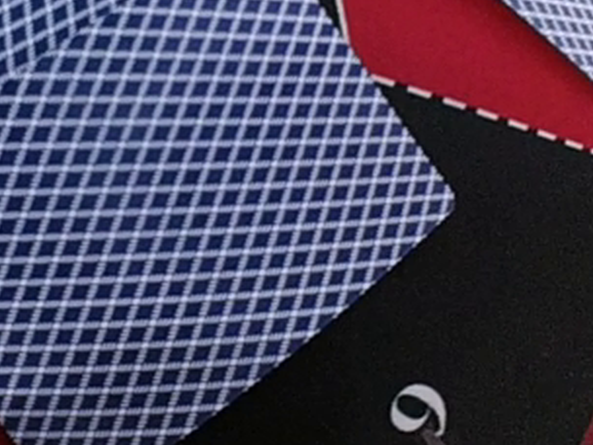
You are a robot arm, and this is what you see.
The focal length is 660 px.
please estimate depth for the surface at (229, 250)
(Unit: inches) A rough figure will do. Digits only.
4
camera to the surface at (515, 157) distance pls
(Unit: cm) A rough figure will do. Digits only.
13
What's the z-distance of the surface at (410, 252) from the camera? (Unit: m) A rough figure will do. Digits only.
0.12
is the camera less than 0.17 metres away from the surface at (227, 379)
yes
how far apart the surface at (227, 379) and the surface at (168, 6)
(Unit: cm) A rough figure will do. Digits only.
6
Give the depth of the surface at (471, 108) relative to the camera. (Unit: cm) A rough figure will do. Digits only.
12
